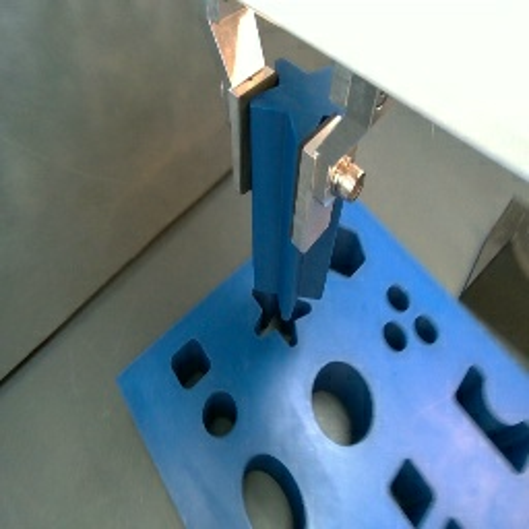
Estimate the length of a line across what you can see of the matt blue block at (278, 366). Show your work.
Actual size ≈ 27.9 cm
Endpoints: (131, 366), (517, 366)
Size in pixels = 517 - 131 = 386 px
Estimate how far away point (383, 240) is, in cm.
28.1
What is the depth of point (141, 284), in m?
0.302
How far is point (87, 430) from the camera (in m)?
0.245
